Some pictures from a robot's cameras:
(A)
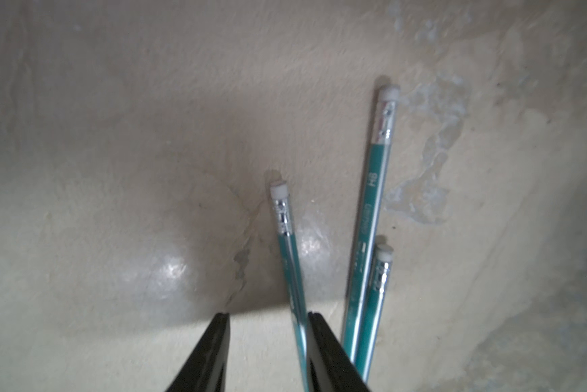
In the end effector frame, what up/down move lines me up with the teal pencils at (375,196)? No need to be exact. Looking through the wrist camera, the vertical separation between the gripper's forward line and the teal pencils at (375,196) is 5 centimetres up.
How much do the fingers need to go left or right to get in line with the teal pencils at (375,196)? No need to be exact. Centering the tool tip on the teal pencils at (375,196) calls for a sideways translation of 4 centimetres to the right.
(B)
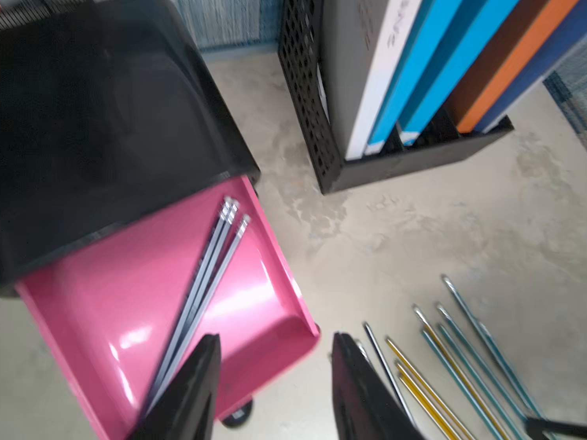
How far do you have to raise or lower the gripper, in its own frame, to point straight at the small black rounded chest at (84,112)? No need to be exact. In the tool frame, the up-or-down offset from the tool line to the small black rounded chest at (84,112) is 5 centimetres up.
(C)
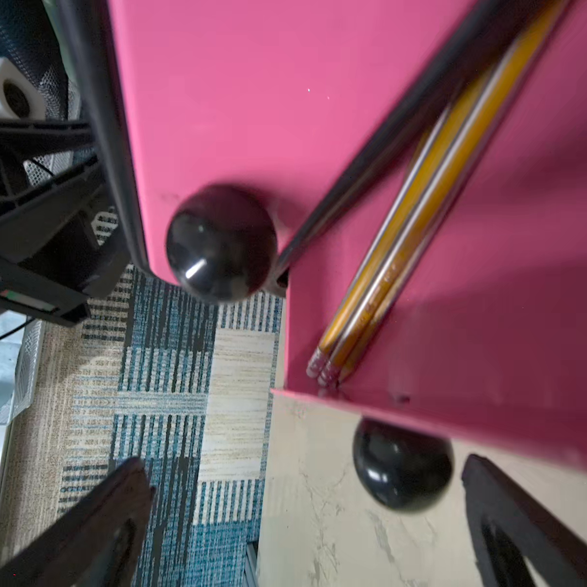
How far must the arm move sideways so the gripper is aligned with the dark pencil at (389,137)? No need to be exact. Compared with the fingertips, the dark pencil at (389,137) sits off to the side by 2 centimetres to the right.
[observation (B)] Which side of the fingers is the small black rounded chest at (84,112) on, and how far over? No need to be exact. Relative to the jaws, the side-to-side position of the small black rounded chest at (84,112) is 14 centimetres to the left.
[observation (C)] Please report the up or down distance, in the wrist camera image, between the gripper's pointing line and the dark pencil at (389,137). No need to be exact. From the hand camera's perspective, the dark pencil at (389,137) is offset from the gripper centerline by 8 centimetres up.
